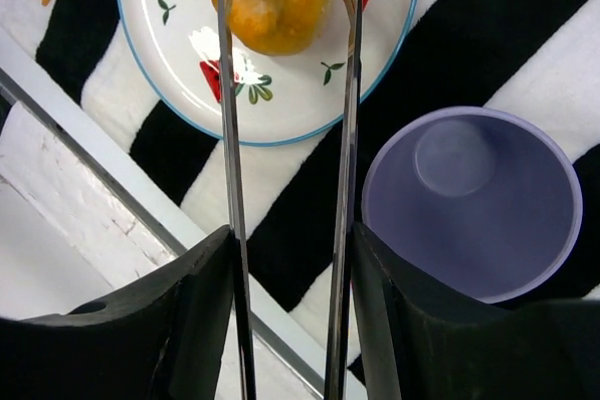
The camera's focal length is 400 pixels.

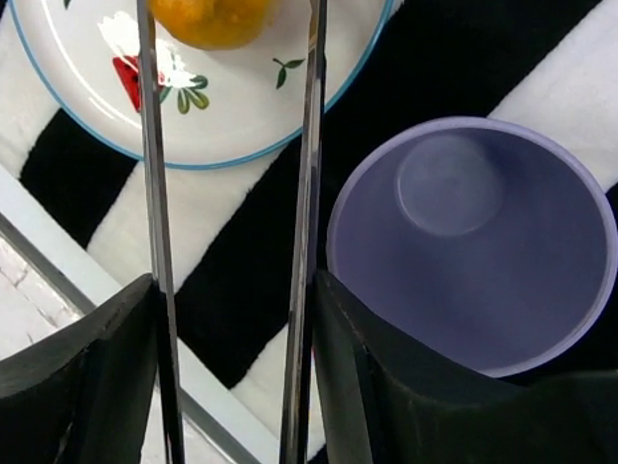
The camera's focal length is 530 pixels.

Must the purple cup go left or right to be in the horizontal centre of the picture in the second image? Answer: left
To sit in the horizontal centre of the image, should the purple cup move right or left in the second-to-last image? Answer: left
